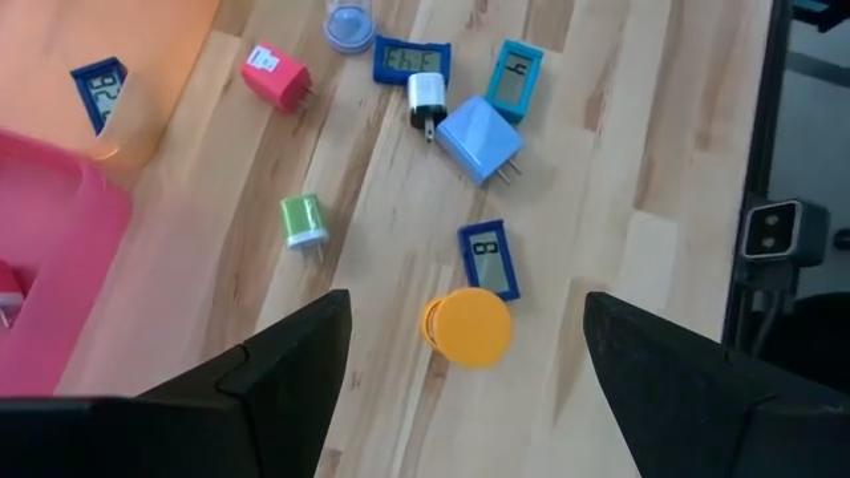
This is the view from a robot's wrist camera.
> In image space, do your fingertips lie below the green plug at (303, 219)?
yes
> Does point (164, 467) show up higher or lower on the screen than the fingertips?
lower
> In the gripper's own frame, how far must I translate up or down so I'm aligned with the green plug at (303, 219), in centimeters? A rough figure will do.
3 centimetres down
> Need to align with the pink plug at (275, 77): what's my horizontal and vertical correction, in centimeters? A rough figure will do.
12 centimetres left, 6 centimetres up
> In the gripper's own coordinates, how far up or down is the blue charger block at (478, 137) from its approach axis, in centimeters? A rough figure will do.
2 centimetres up
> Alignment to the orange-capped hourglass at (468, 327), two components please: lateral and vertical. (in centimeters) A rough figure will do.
1 centimetre right, 7 centimetres down
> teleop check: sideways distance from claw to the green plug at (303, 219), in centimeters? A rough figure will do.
10 centimetres left
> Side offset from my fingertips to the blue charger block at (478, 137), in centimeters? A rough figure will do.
3 centimetres right
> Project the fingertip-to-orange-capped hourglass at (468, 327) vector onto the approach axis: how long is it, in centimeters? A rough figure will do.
11 centimetres
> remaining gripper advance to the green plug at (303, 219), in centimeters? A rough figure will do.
20 centimetres
